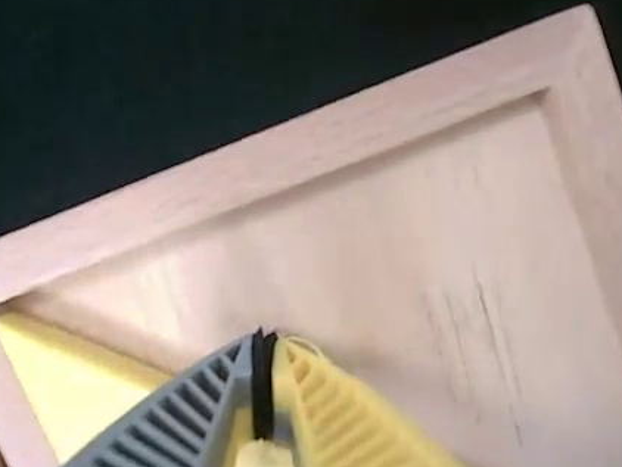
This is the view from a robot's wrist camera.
camera depth of point column 207, row 106 - 11.2 cm
the yellow triangle at column 78, row 371 distance from lens - 11.3 cm
point column 112, row 161 z distance from camera - 11.3 cm
distance from camera to point column 444, row 92 - 10.9 cm
the tray at column 460, row 246 depth - 11.4 cm
